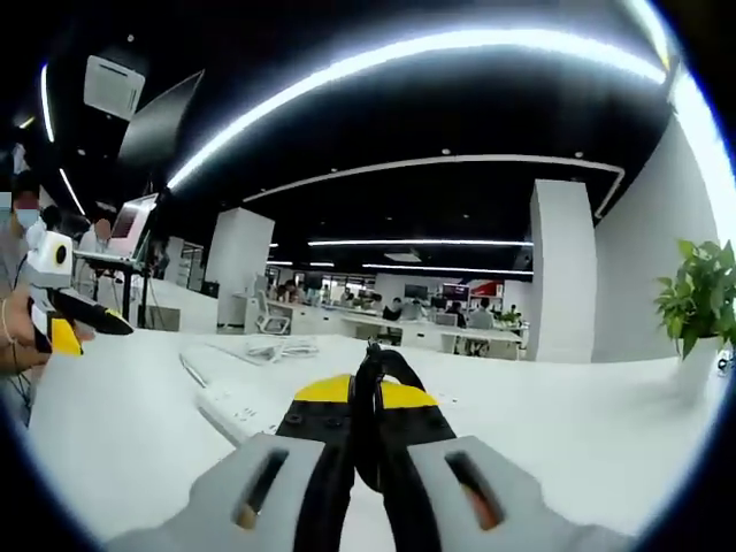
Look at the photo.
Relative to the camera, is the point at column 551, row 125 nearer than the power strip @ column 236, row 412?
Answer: No.
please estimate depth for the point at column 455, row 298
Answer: Somewhere near 15.3 ft.
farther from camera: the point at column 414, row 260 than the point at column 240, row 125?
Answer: Yes.
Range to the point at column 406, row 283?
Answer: Close to 16.2 ft.
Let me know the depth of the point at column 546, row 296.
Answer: The depth is 6.4 ft.
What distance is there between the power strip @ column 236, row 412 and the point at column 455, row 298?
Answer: Around 15.9 ft.
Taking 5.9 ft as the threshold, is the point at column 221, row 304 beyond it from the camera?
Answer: Yes.
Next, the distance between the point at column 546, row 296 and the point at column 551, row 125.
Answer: That's roughly 5.7 ft.
